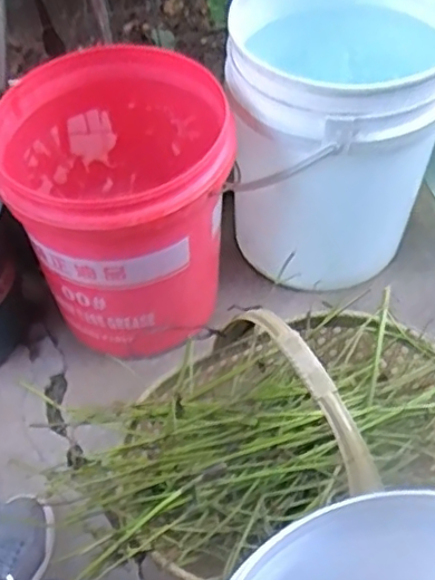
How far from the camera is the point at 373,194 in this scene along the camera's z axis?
3.126ft

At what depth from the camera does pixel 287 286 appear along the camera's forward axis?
3.510 ft

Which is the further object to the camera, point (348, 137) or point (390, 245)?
point (390, 245)

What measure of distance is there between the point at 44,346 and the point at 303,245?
424mm

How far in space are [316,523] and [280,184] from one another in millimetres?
531

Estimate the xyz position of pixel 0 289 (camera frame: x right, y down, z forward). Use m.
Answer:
(-0.301, -0.001, 0.921)

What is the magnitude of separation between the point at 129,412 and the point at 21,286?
0.415 meters

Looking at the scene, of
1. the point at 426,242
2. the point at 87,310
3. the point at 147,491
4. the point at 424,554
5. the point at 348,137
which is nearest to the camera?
the point at 424,554

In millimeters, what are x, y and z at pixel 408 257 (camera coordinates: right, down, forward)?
(306, -49, 1135)

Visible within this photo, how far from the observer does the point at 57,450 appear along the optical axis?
0.932 m

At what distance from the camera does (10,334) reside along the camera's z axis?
1.045 meters

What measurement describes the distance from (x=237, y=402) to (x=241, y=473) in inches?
3.99

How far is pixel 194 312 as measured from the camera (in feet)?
3.239

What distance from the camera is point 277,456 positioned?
70.4 centimetres

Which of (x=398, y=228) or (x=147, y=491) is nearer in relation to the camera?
(x=147, y=491)

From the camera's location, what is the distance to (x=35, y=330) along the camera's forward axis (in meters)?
1.047

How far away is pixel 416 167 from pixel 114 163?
132.8cm

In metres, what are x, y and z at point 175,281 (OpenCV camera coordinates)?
(-0.057, -0.010, 0.907)

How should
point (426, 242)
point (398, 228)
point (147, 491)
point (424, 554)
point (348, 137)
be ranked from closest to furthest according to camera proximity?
point (424, 554), point (147, 491), point (348, 137), point (398, 228), point (426, 242)

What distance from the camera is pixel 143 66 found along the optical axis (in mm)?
924

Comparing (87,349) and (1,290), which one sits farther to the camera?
(87,349)

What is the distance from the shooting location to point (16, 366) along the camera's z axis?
1023mm

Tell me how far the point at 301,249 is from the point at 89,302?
0.320 m
